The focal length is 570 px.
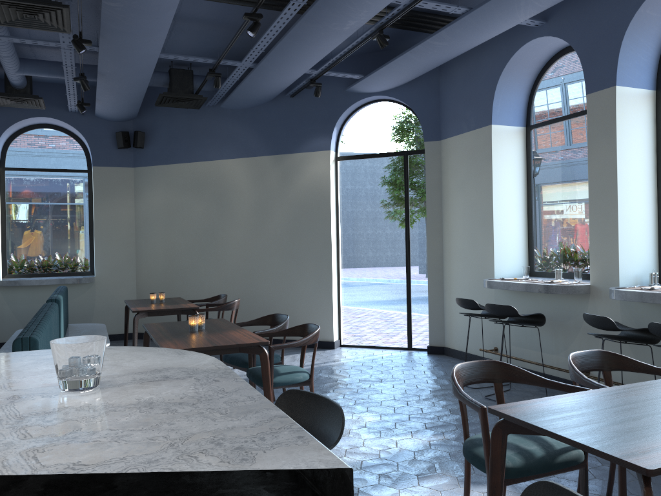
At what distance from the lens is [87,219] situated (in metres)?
9.15

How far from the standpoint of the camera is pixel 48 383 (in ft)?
4.09

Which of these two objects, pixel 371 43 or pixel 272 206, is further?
pixel 272 206

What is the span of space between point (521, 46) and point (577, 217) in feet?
5.98

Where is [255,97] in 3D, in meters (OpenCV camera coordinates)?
(-0.99, -1.99, 7.61)

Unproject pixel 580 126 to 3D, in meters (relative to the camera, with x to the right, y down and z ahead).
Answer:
(2.52, -1.22, 5.76)

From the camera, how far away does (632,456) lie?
1.67 metres

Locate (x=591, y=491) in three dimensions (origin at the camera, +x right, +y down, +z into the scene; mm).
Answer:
(1448, 1348, 3174)

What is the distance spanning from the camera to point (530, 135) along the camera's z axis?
639 centimetres

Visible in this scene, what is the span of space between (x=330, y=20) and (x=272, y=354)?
3001mm

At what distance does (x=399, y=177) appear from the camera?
298 inches

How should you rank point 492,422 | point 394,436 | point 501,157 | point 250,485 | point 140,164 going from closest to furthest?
1. point 250,485
2. point 394,436
3. point 492,422
4. point 501,157
5. point 140,164

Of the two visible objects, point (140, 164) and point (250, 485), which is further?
point (140, 164)

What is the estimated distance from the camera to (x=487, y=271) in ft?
20.9

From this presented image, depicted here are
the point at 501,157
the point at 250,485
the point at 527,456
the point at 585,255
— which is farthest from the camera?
the point at 501,157

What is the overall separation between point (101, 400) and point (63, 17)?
15.7 ft

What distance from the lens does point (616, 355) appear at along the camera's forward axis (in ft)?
10.2

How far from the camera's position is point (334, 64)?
256 inches

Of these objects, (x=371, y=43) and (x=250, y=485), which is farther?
(x=371, y=43)

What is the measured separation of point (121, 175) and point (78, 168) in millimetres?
807

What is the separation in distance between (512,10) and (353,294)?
4142mm

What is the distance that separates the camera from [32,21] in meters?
4.97

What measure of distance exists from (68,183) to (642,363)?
8.51 meters
